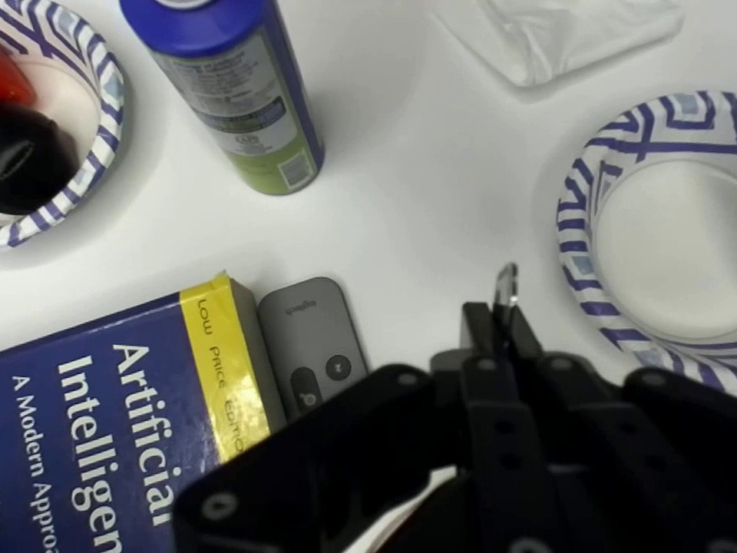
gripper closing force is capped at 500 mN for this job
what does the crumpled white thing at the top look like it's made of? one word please plastic
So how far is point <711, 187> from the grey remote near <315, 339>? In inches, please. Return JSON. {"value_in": 9.0}
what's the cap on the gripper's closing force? 500 mN
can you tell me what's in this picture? a black robot gripper is over a white table with a blue textbook, a grey logitech remote, a blue and green canister, some crumpled white plastic and two patterned bowls, one with red and black things in it.
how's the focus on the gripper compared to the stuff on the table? the gripper looks blurry while the things on the table are fairly sharp.
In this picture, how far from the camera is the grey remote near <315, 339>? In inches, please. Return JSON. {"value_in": 11.6}
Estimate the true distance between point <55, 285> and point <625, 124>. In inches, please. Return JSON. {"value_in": 12.3}
